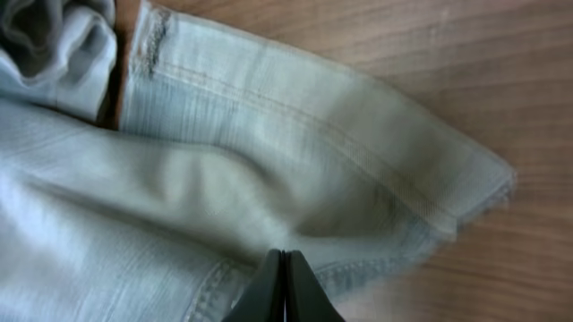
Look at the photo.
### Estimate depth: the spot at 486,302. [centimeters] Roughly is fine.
14 centimeters or so.

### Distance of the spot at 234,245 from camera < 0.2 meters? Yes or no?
Yes.

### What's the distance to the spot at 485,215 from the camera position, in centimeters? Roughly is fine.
13 centimeters, roughly.

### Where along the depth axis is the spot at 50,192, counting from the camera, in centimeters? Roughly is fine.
Roughly 18 centimeters.

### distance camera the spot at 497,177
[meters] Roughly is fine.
It's roughly 0.12 meters from the lens.

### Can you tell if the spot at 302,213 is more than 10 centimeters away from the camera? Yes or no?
Yes.

